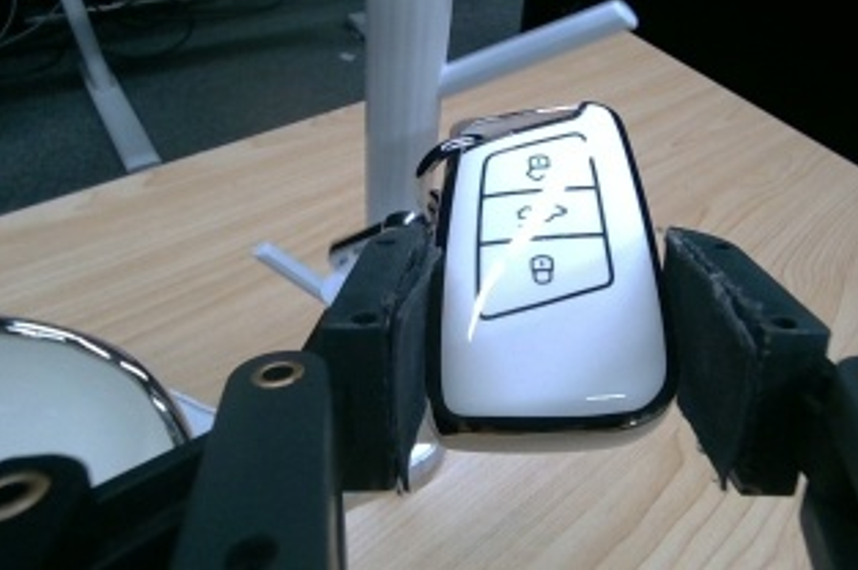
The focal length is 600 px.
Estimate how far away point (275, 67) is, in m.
1.662
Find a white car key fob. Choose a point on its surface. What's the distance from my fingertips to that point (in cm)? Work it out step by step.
Where the fingertips would meet: pixel (542, 275), depth ≈ 11.2 cm
White car key fob: pixel (549, 365), depth ≈ 8.7 cm
Forward = object depth - fingertip depth = 8.7 - 11.2 = -2.5 cm
Right of the fingertips ≈ -0.1 cm
Down from the fingertips ≈ 1.2 cm
Straight-line distance = √(forward² + right² + down²) = √((-2.5)² + (-0.1)² + 1.2²) = 2.8 cm
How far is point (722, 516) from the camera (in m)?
0.274
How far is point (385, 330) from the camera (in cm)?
7.2
